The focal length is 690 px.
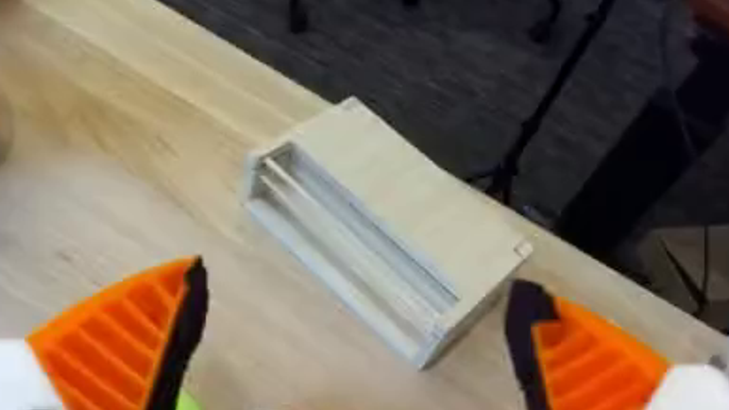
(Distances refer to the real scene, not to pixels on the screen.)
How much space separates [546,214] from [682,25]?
139.6 cm

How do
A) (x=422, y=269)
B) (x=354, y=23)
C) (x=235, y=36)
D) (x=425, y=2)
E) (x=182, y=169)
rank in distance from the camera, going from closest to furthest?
(x=422, y=269) < (x=182, y=169) < (x=235, y=36) < (x=354, y=23) < (x=425, y=2)

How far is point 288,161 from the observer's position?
501 mm

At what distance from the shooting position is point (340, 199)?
48.8 cm

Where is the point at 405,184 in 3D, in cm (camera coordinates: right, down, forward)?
(2.9, -1.4, 49.7)

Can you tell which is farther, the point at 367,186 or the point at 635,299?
the point at 635,299

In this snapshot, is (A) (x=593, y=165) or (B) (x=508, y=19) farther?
(B) (x=508, y=19)

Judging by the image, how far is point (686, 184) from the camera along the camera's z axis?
2168 millimetres

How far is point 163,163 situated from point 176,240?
7.3 centimetres

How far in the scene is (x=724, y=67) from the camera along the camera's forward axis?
1287 millimetres

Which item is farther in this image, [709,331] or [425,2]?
[425,2]

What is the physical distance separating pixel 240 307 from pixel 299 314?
0.131 ft

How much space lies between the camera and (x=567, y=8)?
267.5 cm

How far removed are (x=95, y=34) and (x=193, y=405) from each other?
13.99 inches

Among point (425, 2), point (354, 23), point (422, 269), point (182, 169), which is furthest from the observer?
point (425, 2)

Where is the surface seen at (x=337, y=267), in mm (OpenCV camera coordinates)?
(-20, 44, 489)

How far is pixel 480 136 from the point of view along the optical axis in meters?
2.062

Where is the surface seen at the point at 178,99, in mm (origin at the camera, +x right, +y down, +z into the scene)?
(-153, -86, 568)

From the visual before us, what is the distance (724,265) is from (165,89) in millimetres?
1655

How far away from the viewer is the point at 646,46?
265.8 centimetres

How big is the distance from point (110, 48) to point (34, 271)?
0.230 m

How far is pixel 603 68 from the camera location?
2.482 m

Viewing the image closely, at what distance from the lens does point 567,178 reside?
80.63 inches
